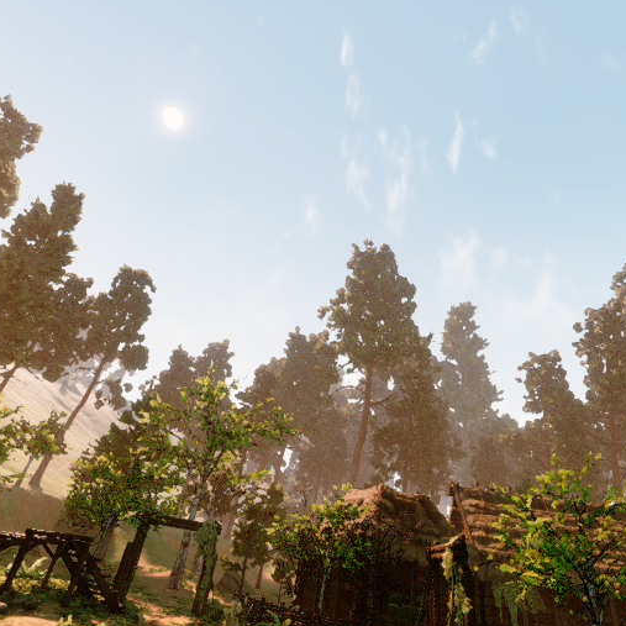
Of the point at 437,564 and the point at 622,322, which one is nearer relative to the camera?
the point at 437,564

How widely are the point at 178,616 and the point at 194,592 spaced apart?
9.10 metres

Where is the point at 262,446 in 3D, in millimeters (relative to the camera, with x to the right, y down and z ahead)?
(-7431, 20110, 57642)

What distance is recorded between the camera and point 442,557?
10.5 m

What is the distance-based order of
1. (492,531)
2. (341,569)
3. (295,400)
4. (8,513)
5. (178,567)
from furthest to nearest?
1. (295,400)
2. (8,513)
3. (178,567)
4. (492,531)
5. (341,569)

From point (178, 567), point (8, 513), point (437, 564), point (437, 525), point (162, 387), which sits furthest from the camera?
point (162, 387)

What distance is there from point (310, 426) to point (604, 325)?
49.4 m

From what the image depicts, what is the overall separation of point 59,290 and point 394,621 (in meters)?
49.3

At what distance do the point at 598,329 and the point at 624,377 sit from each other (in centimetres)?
832

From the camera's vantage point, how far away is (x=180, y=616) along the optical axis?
617 inches

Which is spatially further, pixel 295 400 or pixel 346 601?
pixel 295 400

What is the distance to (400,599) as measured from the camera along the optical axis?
1279 cm

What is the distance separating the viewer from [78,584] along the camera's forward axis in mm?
14102

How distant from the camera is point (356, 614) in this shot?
47.5 ft

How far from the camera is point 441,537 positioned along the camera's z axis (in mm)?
17377

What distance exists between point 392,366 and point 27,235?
159 ft

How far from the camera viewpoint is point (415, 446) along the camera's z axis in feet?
179

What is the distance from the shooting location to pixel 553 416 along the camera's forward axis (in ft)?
181

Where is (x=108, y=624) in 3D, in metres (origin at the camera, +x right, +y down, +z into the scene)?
(-6.48, 9.91, 12.00)

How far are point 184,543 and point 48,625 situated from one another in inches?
616

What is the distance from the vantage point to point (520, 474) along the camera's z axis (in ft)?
186

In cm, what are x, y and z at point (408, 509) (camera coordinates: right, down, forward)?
(465, 961, 1837)

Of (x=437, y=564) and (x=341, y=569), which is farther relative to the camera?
(x=341, y=569)
